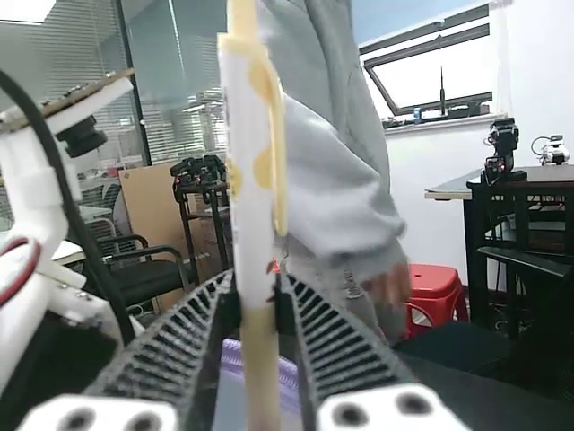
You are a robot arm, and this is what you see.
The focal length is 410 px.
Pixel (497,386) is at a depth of 42 cm.
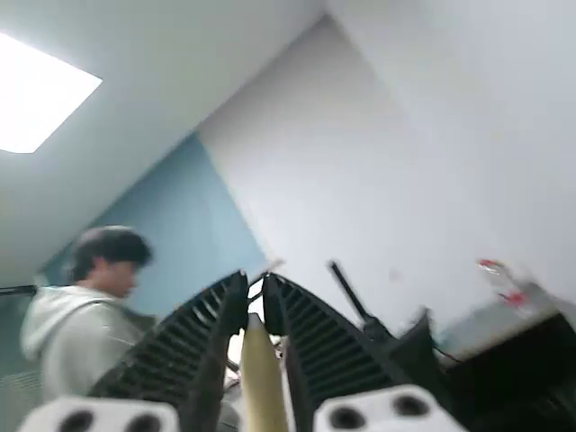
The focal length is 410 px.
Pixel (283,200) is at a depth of 216 cm.
